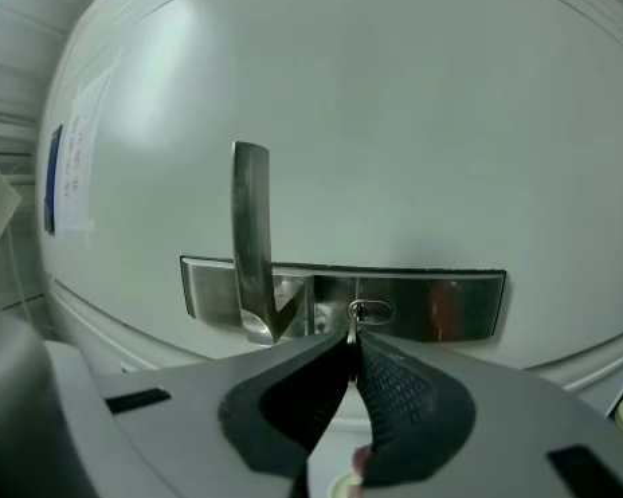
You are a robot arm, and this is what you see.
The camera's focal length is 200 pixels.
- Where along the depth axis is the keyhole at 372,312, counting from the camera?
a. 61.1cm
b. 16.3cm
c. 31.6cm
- b. 16.3cm
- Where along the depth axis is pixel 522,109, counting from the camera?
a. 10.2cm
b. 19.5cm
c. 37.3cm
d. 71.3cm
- a. 10.2cm
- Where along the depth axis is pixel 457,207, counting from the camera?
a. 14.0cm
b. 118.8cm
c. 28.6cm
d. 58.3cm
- a. 14.0cm
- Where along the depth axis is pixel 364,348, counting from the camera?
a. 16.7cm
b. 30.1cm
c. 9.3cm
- c. 9.3cm
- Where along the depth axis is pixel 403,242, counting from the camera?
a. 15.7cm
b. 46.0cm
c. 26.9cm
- a. 15.7cm
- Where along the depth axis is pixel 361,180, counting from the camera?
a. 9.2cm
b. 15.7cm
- b. 15.7cm
